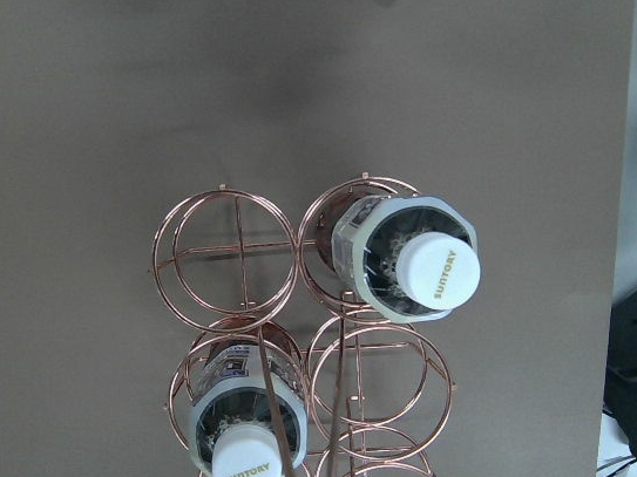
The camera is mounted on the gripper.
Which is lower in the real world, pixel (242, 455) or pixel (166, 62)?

pixel (166, 62)

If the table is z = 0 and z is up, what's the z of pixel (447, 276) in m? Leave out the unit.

0.188

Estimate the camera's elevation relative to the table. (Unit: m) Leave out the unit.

0.442

